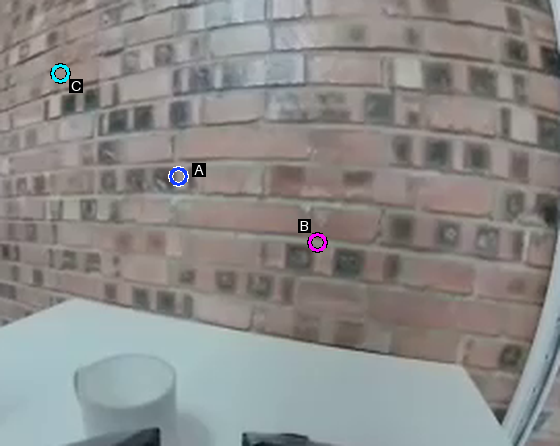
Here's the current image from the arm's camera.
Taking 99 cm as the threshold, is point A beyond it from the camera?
no

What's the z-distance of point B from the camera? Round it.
53 cm

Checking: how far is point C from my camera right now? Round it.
60 cm

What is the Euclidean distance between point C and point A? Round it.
42 cm

